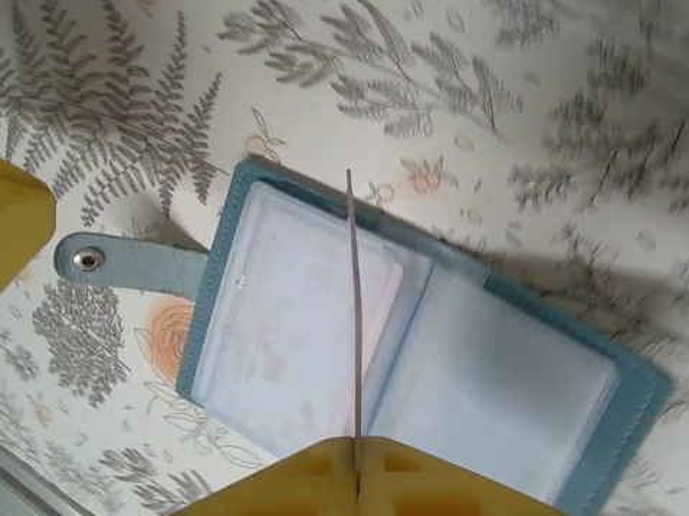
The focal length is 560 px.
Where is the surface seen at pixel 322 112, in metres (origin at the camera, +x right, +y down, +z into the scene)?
(-0.007, -0.050, 0.193)

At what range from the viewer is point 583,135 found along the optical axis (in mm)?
163

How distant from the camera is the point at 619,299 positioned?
167 millimetres

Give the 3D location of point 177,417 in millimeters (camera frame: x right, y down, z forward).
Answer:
(-72, 69, 244)

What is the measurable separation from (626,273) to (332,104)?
0.353 feet

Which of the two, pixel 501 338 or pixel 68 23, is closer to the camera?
pixel 501 338

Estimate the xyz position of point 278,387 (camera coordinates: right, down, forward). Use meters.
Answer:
(-0.024, 0.048, 0.208)

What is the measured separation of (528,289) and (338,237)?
0.063 meters

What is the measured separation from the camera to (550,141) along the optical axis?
0.167m

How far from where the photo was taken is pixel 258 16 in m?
0.196

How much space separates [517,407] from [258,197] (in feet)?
0.369

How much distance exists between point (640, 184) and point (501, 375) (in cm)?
7.2

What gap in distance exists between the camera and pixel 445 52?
0.174 m

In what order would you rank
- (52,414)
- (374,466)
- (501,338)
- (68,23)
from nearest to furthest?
(374,466) → (501,338) → (68,23) → (52,414)

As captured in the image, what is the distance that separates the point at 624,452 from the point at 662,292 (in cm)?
4.9

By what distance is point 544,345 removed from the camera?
0.567 ft

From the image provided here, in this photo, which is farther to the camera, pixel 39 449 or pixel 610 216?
pixel 39 449

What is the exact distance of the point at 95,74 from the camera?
0.229 meters

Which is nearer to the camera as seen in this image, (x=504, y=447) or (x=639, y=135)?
(x=639, y=135)

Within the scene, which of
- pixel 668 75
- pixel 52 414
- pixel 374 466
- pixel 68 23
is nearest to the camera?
pixel 374 466

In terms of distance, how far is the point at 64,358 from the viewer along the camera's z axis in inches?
10.47

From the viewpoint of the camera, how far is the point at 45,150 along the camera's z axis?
0.247 metres

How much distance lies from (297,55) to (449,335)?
109 millimetres
